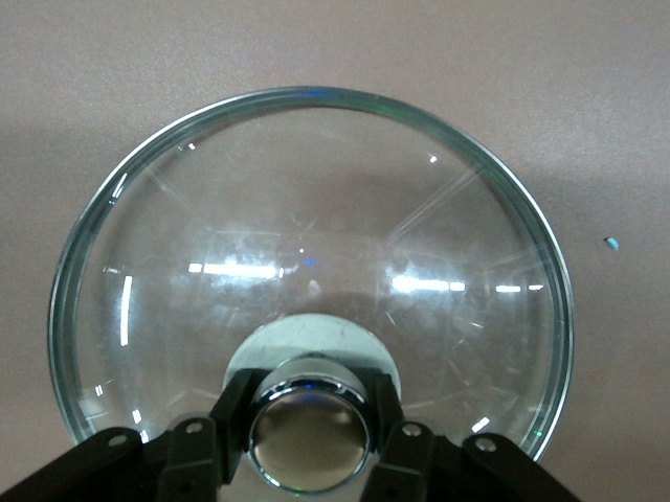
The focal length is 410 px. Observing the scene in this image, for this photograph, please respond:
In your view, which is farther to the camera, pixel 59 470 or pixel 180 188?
pixel 180 188

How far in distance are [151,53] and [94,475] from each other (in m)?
0.163

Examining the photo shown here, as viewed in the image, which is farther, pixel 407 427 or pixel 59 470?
pixel 407 427

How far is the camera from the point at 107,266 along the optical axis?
18.3 cm

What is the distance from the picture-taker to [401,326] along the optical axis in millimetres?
192

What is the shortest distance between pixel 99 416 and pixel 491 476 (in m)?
0.181

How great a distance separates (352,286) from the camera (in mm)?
187

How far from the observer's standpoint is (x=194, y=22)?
0.566 ft

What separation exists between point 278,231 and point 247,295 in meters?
0.034

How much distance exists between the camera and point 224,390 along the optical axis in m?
0.143

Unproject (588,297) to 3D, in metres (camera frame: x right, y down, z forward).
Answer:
(0.124, 0.021, 0.199)

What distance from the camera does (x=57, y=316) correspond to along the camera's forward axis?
0.555 feet

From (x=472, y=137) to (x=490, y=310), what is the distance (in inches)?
3.12

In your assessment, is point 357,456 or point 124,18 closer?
point 357,456

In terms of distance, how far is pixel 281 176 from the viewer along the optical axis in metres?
0.178

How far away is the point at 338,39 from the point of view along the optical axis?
0.568ft

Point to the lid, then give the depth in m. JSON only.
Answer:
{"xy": [315, 231], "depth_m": 0.182}

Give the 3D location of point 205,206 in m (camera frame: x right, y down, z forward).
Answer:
(-0.059, -0.022, 0.182)
